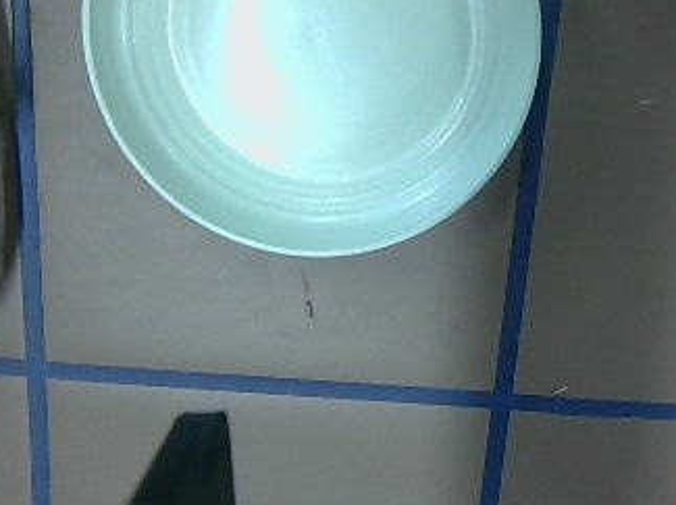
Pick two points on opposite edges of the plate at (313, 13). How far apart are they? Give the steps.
Actual size ~ 19.6 cm
Edges: (84, 28), (539, 28)
Apparent size = 539 - 84 = 455 px
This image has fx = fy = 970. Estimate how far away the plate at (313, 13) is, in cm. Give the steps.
Depth = focal length * actual size / apparent size = 970 * 19.6 / 455 = 41.8 cm
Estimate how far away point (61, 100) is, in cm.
45.4
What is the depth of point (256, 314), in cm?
49.0
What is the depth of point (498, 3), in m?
0.428
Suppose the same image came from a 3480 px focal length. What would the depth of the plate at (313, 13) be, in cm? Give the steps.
Depth = focal length * actual size / apparent size = 3480 * 19.6 / 455 = 149.9 cm
